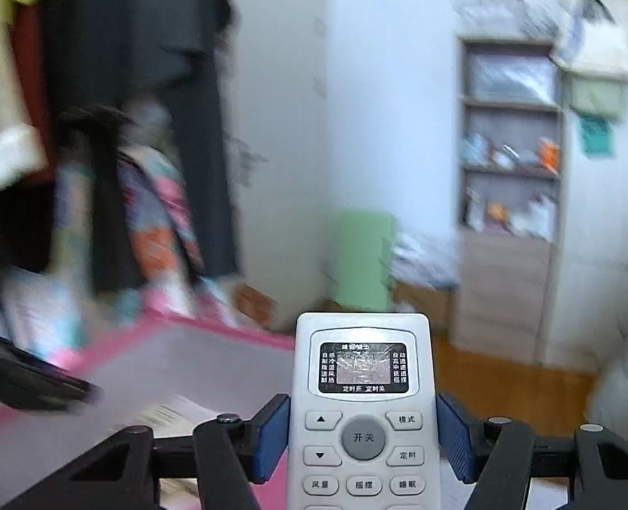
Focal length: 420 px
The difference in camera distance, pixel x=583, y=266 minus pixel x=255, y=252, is -0.5 m.
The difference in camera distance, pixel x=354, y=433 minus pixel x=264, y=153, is -1.8 m.
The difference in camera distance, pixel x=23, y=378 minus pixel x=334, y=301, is -2.4 m.
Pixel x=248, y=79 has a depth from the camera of 1.8 m.
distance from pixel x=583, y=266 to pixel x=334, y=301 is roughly 1.5 m
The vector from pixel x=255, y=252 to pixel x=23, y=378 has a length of 1.8 m.
